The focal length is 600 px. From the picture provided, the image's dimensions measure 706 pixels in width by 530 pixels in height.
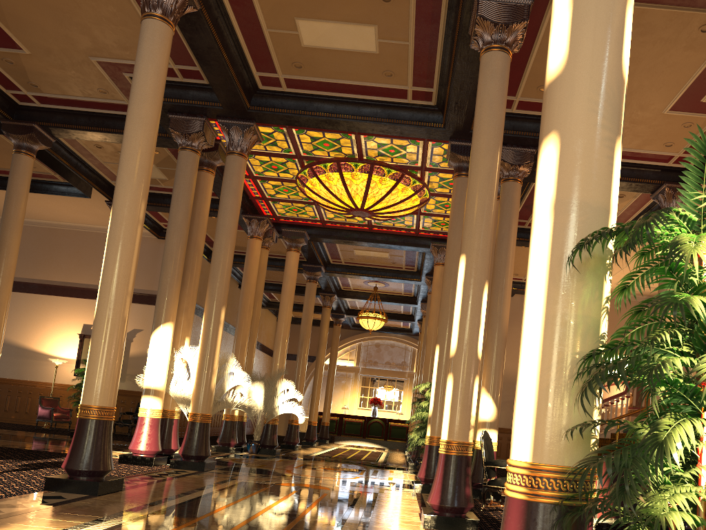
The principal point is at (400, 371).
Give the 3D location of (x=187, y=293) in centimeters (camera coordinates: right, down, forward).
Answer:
(-387, -141, 1084)

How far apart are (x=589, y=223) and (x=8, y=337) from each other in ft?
67.2

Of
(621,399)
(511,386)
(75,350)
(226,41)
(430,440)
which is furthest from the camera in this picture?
(511,386)

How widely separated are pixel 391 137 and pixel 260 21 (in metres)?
3.27

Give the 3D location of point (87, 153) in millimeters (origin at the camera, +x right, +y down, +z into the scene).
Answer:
(-6819, -4706, 12932)

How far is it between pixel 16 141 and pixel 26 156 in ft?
1.00

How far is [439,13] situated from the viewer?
754 centimetres

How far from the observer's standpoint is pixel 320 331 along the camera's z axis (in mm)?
23212

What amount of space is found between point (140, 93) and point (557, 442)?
21.7 ft

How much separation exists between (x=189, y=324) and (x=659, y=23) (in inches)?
335

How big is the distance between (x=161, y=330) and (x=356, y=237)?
7.49m

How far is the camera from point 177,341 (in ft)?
35.3

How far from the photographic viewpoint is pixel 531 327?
2454mm

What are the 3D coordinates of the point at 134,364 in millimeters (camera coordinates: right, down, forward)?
(-8137, -219, 18320)

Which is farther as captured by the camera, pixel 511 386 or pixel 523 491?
pixel 511 386

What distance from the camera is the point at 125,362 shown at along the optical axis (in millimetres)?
18330

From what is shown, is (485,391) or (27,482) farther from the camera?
(485,391)

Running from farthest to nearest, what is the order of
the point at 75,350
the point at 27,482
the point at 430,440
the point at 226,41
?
the point at 75,350
the point at 430,440
the point at 226,41
the point at 27,482

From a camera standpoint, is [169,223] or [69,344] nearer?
[169,223]

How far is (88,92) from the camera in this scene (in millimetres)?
10350

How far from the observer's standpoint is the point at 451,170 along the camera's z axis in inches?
470

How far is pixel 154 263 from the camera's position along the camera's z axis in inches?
732

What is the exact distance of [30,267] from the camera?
1860 centimetres
